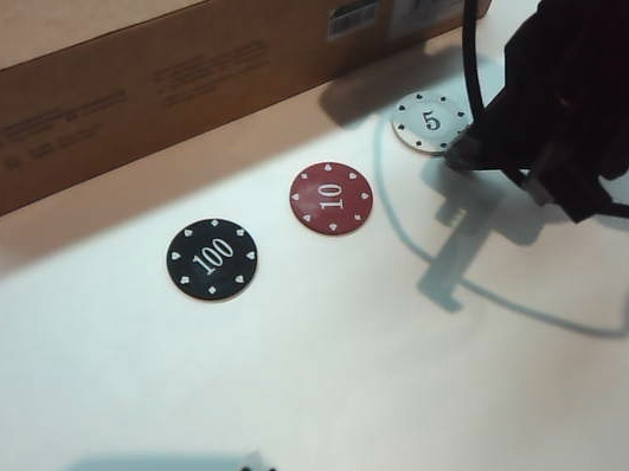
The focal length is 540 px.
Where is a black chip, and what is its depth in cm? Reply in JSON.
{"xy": [210, 259], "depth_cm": 23.0}
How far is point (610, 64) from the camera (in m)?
0.16
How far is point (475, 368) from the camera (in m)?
0.22
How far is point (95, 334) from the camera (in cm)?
21.4
